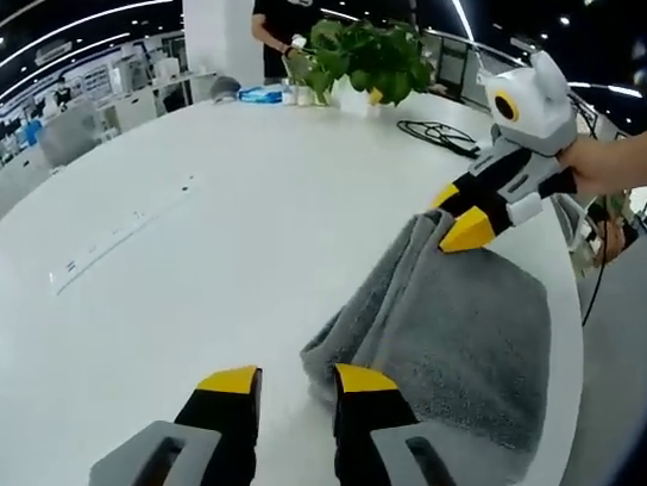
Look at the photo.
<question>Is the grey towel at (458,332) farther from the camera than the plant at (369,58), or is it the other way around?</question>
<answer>the plant</answer>
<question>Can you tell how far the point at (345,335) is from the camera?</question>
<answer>13.8 cm</answer>
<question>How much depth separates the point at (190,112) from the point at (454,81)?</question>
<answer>383.0 cm</answer>
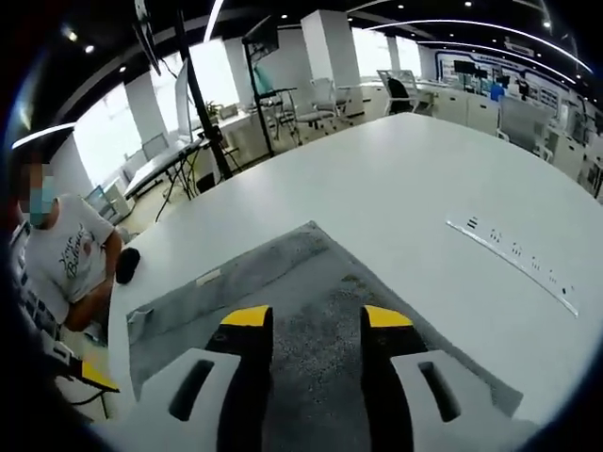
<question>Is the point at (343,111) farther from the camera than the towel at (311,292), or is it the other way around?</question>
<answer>the point at (343,111)</answer>
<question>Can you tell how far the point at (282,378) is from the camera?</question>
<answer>13.3 cm</answer>
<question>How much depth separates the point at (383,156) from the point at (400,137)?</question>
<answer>7.8 cm</answer>
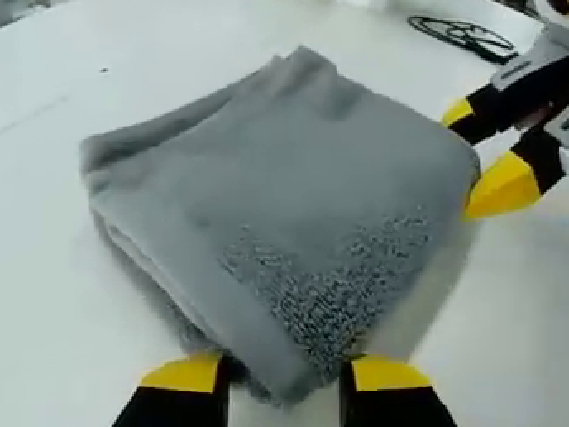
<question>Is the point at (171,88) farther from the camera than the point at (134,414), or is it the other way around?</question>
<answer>the point at (171,88)</answer>
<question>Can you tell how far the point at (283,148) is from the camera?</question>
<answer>18.7 cm</answer>
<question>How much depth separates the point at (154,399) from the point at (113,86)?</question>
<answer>23.6 cm</answer>
